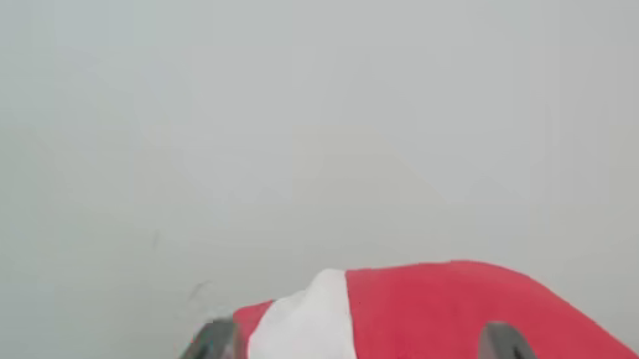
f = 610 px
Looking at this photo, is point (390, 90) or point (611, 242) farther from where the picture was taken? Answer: point (611, 242)
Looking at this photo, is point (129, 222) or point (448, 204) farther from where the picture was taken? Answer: point (448, 204)
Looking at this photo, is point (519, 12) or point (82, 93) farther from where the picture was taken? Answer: point (519, 12)
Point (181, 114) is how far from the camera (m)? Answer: 0.391
